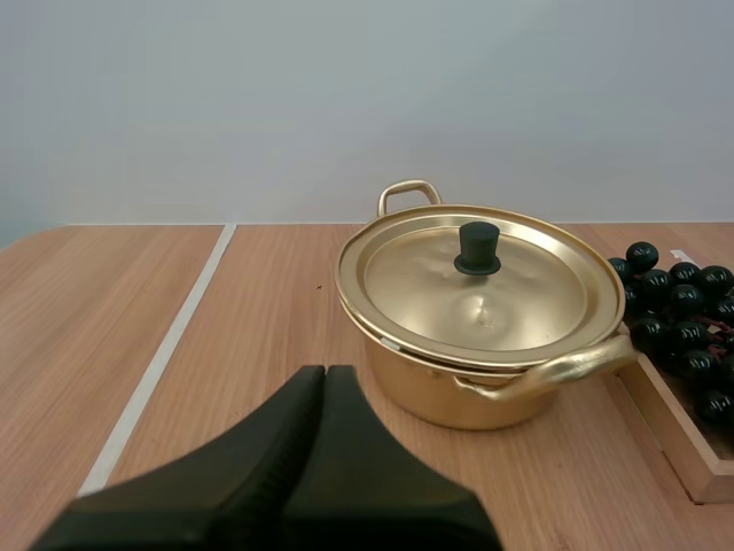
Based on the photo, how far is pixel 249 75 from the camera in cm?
39.7

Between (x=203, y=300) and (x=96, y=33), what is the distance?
0.245 m

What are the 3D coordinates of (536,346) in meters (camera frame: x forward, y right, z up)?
(0.222, 0.081, -0.038)

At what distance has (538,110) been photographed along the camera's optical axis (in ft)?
1.362

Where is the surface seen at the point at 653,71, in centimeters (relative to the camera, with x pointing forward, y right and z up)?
(39.5, 25.0, 17.6)

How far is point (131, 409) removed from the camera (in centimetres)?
27.9

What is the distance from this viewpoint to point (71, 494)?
0.233 m

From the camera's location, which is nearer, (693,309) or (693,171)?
(693,309)

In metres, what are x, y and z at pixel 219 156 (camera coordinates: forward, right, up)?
(0.440, -0.151, 0.111)

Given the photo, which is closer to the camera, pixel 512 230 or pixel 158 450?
pixel 158 450

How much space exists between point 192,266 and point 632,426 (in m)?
0.368

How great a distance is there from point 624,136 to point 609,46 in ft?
0.285

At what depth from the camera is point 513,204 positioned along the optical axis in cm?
46.9

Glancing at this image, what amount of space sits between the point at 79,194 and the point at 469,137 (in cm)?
40.4

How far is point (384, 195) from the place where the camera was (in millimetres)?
340

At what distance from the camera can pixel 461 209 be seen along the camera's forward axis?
1.121 feet

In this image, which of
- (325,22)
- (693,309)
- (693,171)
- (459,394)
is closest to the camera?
(459,394)

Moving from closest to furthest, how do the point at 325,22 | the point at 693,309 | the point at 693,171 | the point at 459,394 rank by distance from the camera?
1. the point at 459,394
2. the point at 693,309
3. the point at 325,22
4. the point at 693,171

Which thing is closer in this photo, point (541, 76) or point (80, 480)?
point (80, 480)

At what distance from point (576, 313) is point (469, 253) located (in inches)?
2.63

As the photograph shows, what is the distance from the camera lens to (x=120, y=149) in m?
0.436

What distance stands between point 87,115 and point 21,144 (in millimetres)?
80

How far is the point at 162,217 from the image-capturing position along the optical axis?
1.570ft
